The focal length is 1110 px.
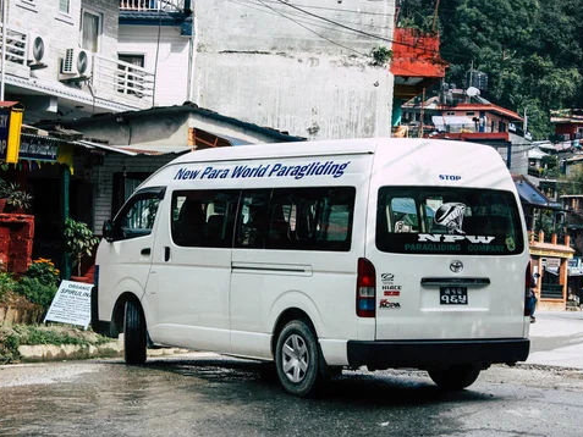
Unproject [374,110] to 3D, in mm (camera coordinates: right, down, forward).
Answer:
(3025, -3938, 40392)

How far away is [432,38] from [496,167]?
32.2 meters

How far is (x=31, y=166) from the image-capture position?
20179mm

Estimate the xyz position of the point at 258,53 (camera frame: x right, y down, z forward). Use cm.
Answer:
(-120, -600, 4014)

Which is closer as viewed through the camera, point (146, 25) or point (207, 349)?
point (207, 349)

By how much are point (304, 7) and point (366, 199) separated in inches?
1244

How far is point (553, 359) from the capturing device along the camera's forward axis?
16.7 meters

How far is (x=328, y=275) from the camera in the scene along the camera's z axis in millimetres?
10033

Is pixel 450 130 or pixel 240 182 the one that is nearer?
pixel 240 182

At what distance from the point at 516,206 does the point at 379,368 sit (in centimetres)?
219

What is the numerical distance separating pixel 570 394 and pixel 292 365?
9.84 ft

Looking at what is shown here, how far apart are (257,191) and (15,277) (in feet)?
23.9

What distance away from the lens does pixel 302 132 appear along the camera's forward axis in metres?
39.8

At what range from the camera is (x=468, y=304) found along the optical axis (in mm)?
10223

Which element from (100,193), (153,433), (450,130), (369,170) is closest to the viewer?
(153,433)

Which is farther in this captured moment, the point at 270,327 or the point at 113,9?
the point at 113,9

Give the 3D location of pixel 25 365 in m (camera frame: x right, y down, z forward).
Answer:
(-3.17, 1.75, 13.14)

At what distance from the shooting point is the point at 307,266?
33.7ft

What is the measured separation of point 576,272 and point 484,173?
62.8 meters

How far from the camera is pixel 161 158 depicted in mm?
21779

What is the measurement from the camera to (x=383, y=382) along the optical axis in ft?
39.8

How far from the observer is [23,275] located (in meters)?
17.3

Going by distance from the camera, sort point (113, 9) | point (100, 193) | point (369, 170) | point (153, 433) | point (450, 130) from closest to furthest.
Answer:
1. point (153, 433)
2. point (369, 170)
3. point (100, 193)
4. point (113, 9)
5. point (450, 130)
